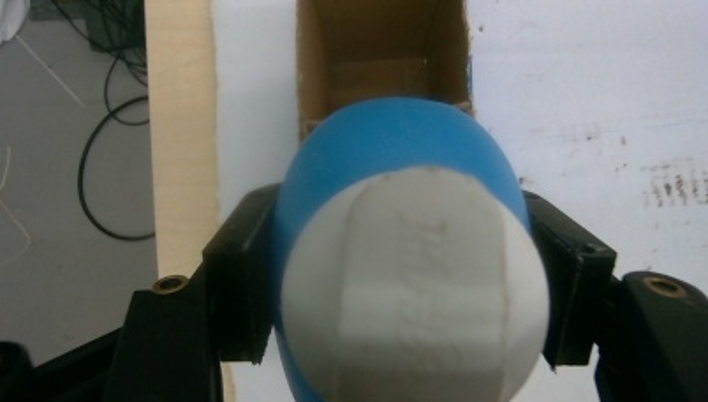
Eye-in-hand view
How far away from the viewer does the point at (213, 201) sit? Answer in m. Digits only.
0.411
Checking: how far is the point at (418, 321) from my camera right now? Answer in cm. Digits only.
5.7
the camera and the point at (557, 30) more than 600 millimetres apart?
No.
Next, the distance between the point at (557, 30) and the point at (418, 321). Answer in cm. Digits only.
41.0
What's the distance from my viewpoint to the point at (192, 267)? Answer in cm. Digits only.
41.4
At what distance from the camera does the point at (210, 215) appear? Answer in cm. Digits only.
41.1
